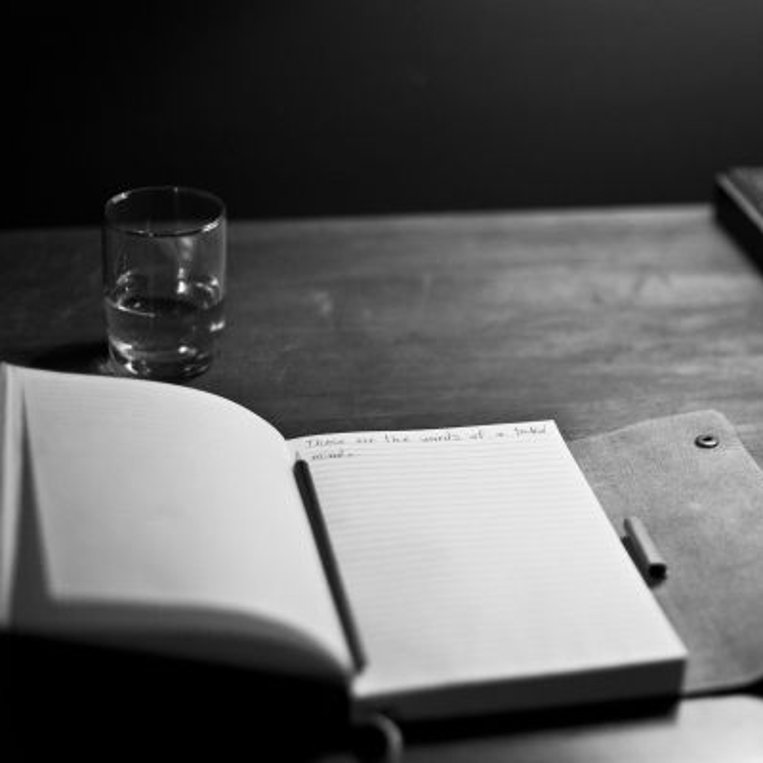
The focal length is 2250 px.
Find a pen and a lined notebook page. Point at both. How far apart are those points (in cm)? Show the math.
Pen: pixel (329, 557), depth ≈ 95.4 cm
Lined notebook page: pixel (479, 559), depth ≈ 95.7 cm
Offset across the image ≈ 6.4 cm
Depth offset = 95.7 − 95.4 = 0.3 cm
Total distance = √(offset across the image² + depth offset²) = √(6.4² + 0.3²) = 6.4 cm
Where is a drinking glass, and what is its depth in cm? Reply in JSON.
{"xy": [163, 281], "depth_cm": 113.1}
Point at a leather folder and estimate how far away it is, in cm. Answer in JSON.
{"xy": [723, 552], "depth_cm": 99.4}
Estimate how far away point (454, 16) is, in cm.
136.1
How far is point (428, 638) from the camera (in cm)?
91.0
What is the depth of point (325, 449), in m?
1.030
